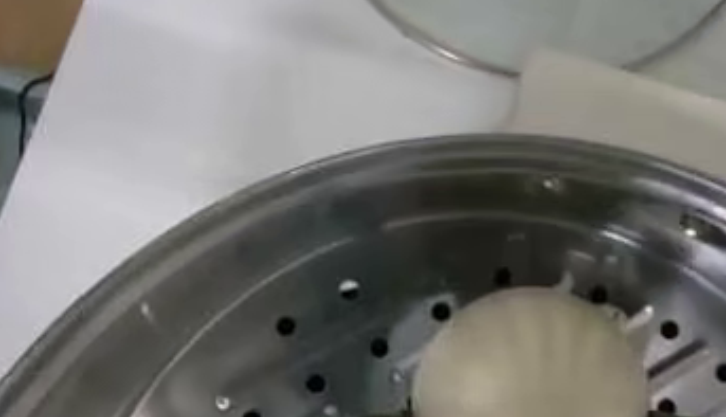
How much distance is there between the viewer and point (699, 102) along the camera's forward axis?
19.3 cm

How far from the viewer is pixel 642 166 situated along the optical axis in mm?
170

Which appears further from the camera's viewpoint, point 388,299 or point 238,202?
point 388,299

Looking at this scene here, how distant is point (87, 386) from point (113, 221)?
227 millimetres

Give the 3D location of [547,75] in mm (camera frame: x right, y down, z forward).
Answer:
(55, -40, 203)

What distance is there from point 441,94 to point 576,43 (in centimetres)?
8.6

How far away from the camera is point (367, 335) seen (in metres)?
0.24

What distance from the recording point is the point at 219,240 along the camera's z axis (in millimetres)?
186

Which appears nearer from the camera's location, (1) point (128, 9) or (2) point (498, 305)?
(2) point (498, 305)

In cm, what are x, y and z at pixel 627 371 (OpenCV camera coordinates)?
(8.7, 5.3, 21.4)

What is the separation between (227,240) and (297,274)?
0.189 ft

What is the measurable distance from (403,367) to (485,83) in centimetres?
21.7

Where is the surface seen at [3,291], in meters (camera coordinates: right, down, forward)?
(-0.194, 0.047, 0.422)

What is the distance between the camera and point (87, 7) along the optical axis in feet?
1.48

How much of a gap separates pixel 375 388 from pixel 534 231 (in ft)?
0.26

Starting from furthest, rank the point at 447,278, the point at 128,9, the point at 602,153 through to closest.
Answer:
the point at 128,9 > the point at 447,278 > the point at 602,153

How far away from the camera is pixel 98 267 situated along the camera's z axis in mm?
417

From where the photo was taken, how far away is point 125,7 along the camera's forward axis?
0.45 meters

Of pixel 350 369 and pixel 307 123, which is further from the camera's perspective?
pixel 307 123

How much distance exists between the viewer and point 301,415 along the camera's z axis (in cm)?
24.2

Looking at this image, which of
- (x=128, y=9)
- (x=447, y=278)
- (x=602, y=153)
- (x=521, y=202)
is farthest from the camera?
(x=128, y=9)

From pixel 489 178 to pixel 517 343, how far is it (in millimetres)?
62

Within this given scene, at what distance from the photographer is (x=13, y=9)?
4.146 ft
